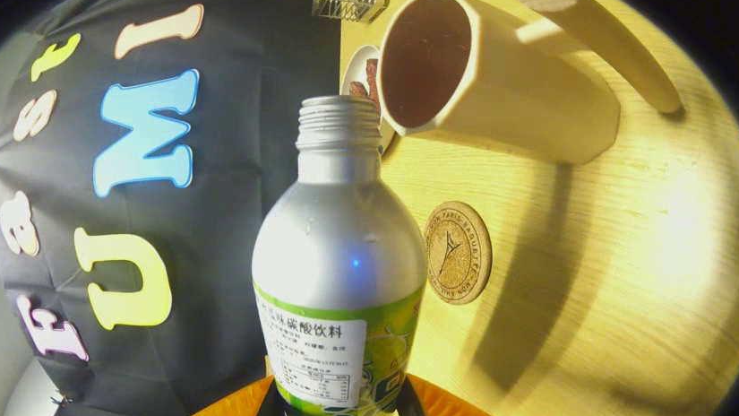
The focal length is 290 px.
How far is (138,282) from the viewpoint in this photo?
53.3 cm

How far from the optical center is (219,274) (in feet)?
1.943

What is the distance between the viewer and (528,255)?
0.185m

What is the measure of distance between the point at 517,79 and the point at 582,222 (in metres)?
0.114

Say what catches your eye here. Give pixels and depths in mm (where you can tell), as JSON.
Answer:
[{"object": "cup", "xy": [495, 79], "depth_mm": 82}, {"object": "uncapped bottle", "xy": [337, 279], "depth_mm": 74}, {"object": "coaster", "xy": [459, 253], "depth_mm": 258}, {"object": "table", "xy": [656, 289]}]

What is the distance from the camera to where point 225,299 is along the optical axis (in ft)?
1.958

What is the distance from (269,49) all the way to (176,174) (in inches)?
15.99

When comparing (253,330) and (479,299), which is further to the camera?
(253,330)

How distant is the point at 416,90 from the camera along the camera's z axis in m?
0.140

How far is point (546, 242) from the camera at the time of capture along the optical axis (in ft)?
0.559

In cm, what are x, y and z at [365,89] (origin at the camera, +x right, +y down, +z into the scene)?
(-0.1, -21.3, 42.2)

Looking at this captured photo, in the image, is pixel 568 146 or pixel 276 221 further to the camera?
pixel 568 146

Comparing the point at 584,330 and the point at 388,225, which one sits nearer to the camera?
the point at 388,225

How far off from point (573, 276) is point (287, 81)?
67.9 cm

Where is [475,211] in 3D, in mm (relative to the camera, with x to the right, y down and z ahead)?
(90, 0, 242)

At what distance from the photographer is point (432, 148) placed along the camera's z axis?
29.7cm

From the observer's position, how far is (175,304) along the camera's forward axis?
560mm

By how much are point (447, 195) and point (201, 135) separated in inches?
21.98
